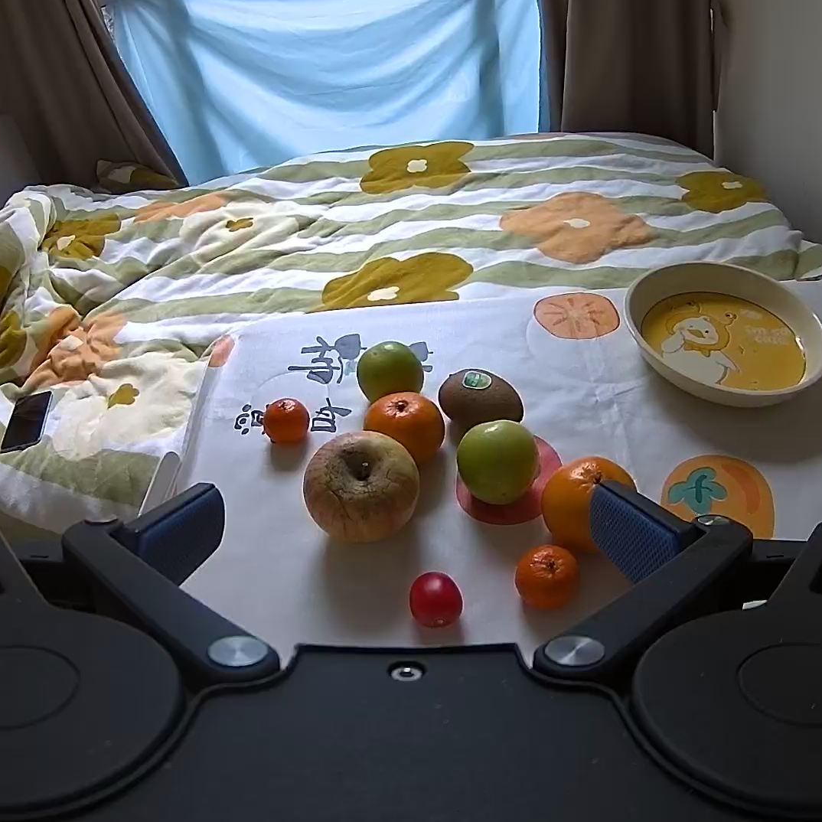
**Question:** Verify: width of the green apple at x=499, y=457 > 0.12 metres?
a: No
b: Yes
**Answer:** a

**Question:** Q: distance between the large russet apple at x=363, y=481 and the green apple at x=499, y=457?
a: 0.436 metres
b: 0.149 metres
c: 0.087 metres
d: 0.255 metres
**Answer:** c

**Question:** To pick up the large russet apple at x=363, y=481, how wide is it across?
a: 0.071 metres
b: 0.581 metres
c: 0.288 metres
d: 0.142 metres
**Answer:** a

